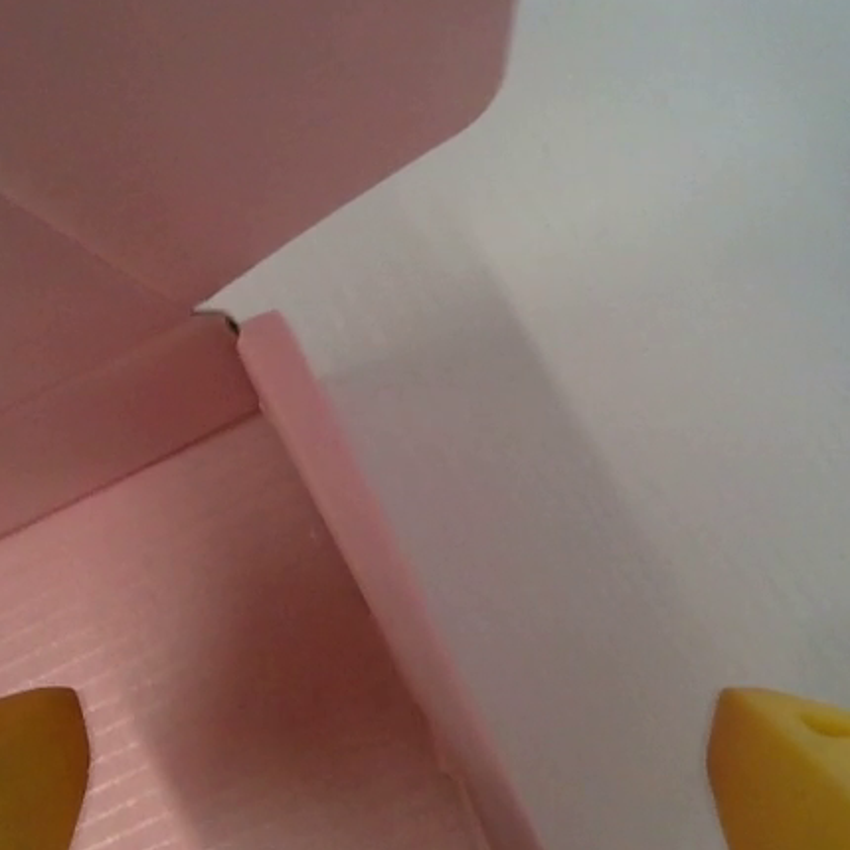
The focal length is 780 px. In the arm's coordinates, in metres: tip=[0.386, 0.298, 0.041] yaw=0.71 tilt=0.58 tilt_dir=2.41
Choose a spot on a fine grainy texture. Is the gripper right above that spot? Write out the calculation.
Fine grainy texture: pixel (265, 767)
Where the gripper would land: (419, 680)
Error right in the image ≈ -0.024 m
Error up in the image ≈ -0.014 m
Image right, in the arm's axes = (cos(yaw), sin(yaw)) = (cos(0.71), sin(0.71)) = (0.758, 0.652)
Image up, in the arm's axes = (-sin(yaw), cos(yaw)) = (-0.652, 0.758)
Move = error right × image right + error up × image up = -0.024 × (0.758, 0.652) + (-0.014) × (-0.652, 0.758) = (-0.009, -0.026) m
Target = tip + move = (0.386, 0.298) + (-0.009, -0.026) = (0.377, 0.272) m
Length of the move = √((-0.009)² + (-0.026)²) = 0.028 m
Lined up (within 0.02 m)? 0.028 ≥ 0.02, so no
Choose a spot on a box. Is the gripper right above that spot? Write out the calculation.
Box: pixel (46, 471)
Where the gripper would land: (419, 680)
Error right in the image ≈ -0.048 m
Error up in the image ≈ 0.031 m
Image right, in the arm's axes = (cos(yaw), sin(yaw)) = (cos(0.71), sin(0.71)) = (0.758, 0.652)
Image up, in the arm's axes = (-sin(yaw), cos(yaw)) = (-0.652, 0.758)
Move = error right × image right + error up × image up = -0.048 × (0.758, 0.652) + 0.031 × (-0.652, 0.758) = (-0.057, -0.008) m
Target = tip + move = (0.386, 0.298) + (-0.057, -0.008) = (0.329, 0.290) m
Length of the move = √((-0.057)² + (-0.008)²) = 0.058 m
Lined up (within 0.02 m)? 0.058 ≥ 0.02, so no
